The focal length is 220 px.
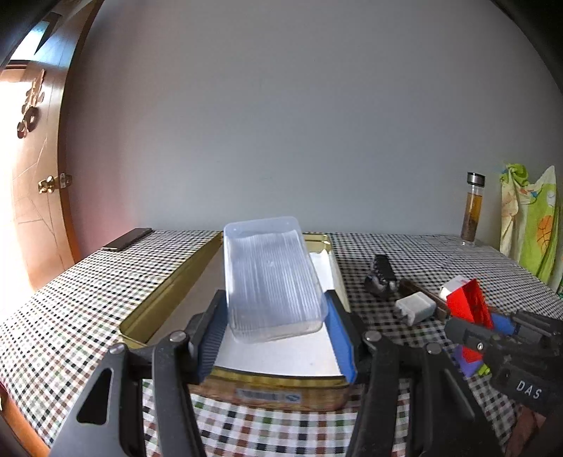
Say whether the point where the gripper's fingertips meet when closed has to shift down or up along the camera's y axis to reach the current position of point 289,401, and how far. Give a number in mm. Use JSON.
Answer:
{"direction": "down", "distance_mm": 78}

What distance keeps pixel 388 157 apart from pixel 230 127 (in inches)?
16.12

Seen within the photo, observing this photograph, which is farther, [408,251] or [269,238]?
[408,251]

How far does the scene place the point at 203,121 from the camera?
47.4 cm

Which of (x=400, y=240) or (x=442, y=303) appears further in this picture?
(x=400, y=240)

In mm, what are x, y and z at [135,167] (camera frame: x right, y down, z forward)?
(-419, -219, 522)

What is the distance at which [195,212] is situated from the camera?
554mm

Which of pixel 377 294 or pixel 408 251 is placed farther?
pixel 408 251

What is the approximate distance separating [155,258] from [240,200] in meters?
0.258

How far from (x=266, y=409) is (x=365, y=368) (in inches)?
4.41

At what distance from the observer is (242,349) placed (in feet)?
0.598

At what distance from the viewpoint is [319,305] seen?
0.105 m

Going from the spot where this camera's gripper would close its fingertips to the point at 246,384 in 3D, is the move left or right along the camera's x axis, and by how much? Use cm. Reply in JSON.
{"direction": "left", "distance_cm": 1.8}

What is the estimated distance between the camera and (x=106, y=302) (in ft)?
0.753

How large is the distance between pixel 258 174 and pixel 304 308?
1.497 ft

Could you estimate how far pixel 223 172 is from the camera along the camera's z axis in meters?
0.515

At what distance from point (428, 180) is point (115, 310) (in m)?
0.740

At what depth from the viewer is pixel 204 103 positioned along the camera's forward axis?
45.7 cm

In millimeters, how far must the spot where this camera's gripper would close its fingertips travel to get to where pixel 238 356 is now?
89

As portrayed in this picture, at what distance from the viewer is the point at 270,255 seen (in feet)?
0.408

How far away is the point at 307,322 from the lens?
100mm

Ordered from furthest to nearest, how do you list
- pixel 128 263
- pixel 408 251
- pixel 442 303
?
pixel 408 251 → pixel 128 263 → pixel 442 303

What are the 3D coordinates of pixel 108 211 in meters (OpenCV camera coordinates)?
(-0.577, -0.098, 0.574)

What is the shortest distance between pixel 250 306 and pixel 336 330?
0.044 m

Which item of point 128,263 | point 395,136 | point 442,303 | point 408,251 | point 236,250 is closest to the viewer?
point 236,250

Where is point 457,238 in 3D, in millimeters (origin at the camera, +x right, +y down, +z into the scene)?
(566, -4, 489)

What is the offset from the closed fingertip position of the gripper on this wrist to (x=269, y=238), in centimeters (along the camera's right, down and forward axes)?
(-0.3, -3.5, 0.2)
